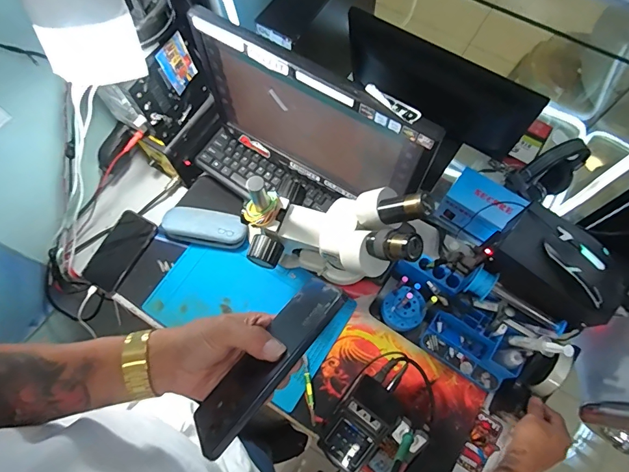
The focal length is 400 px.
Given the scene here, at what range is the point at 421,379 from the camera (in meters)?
0.702

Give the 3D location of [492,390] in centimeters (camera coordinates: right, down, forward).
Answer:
(30.4, 26.4, 67.7)

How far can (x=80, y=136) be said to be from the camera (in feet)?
2.015

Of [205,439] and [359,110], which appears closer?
[205,439]

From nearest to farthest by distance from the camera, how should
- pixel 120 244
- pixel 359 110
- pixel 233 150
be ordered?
pixel 359 110
pixel 233 150
pixel 120 244

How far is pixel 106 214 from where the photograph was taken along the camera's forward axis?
0.816 m

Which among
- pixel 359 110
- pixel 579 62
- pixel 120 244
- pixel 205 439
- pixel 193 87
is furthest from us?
pixel 579 62

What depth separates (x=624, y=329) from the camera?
635 mm

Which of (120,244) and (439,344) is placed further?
(120,244)

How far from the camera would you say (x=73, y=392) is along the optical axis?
0.340m

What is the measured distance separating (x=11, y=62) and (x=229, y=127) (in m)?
0.316

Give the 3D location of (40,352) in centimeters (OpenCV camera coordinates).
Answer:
(-24.1, 10.3, 35.3)

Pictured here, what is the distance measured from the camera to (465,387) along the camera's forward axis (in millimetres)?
692

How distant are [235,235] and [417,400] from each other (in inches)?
17.24

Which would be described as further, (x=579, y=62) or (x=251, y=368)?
(x=579, y=62)

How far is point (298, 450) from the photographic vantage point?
1.252 metres

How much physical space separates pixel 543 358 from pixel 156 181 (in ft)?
2.563

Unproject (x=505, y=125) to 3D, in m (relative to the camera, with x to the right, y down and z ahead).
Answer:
(0.409, -0.236, 0.866)

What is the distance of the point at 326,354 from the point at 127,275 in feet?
1.341

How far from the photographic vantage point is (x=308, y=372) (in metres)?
0.700

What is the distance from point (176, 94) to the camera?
0.671 metres

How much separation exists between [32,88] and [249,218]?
1.177 feet

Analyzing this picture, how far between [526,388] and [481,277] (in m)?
0.203
